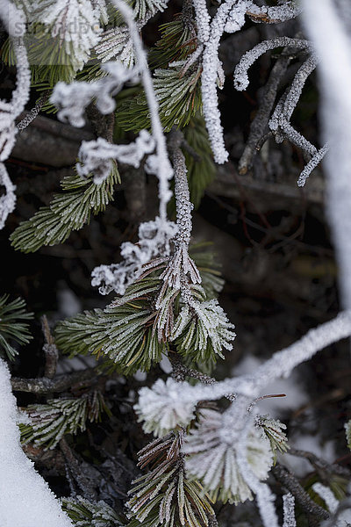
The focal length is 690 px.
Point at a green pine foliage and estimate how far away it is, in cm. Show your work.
Location: (168, 81)
Endpoints: (148, 127), (190, 24)
Span in pixels = √((190 − 148)² + (127 − 24)²) = 111 px
Real span ≈ 9.3 cm
Distance from the camera = focal length × real span ÷ span in pixels = 690 × 9.3 ÷ 111 = 57.8 cm
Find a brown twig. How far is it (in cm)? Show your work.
Location: (49, 350)
Endpoints: (44, 314), (52, 378)
Span in pixels = √((52 − 44)² + (378 − 314)²) = 64 px
Real span ≈ 6.2 cm
Distance from the camera = focal length × real span ÷ span in pixels = 690 × 6.2 ÷ 64 = 66.8 cm
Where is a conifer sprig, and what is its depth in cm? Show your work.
Location: (65, 212)
Endpoints: (15, 248), (118, 174)
Span in pixels = √((118 − 15)² + (248 − 174)²) = 127 px
Real span ≈ 11.2 cm
Distance from the camera = focal length × real span ÷ span in pixels = 690 × 11.2 ÷ 127 = 60.9 cm
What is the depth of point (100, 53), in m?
0.55
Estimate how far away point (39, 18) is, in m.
0.52
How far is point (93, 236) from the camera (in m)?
0.94
